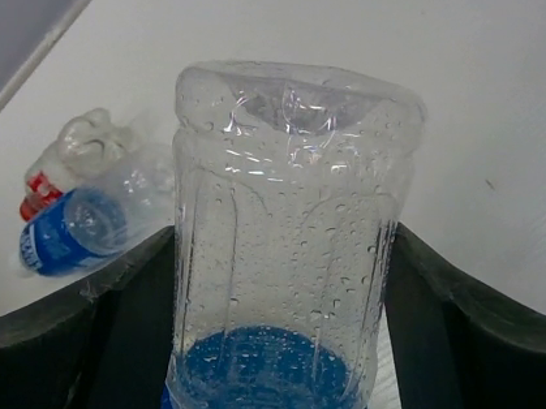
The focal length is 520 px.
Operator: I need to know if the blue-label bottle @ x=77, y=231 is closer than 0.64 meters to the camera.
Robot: Yes.
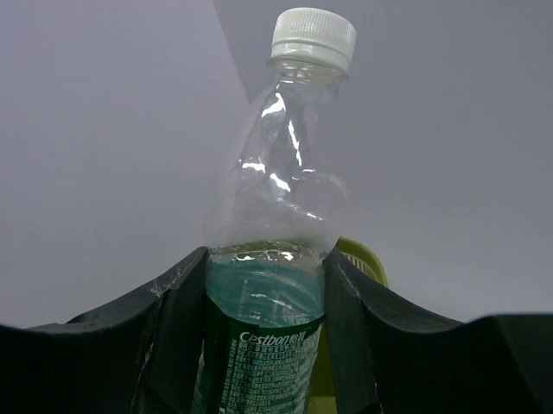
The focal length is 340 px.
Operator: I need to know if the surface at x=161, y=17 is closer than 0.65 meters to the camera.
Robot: Yes.
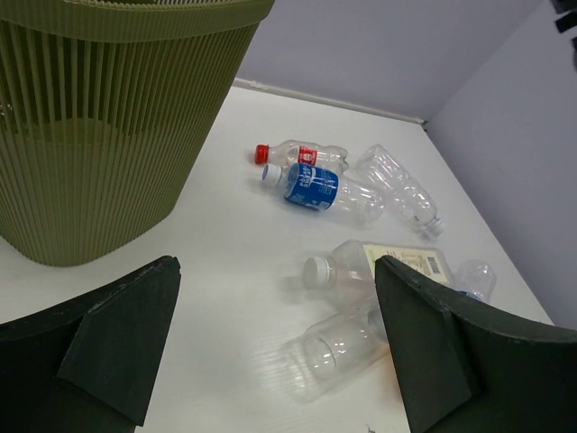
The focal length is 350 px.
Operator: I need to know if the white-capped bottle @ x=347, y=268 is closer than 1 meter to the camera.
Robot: Yes.
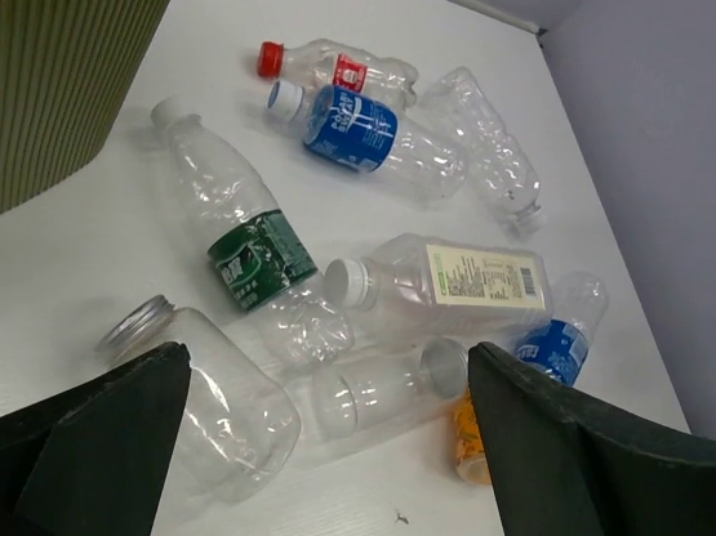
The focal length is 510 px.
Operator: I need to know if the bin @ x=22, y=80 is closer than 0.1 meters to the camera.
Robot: No.
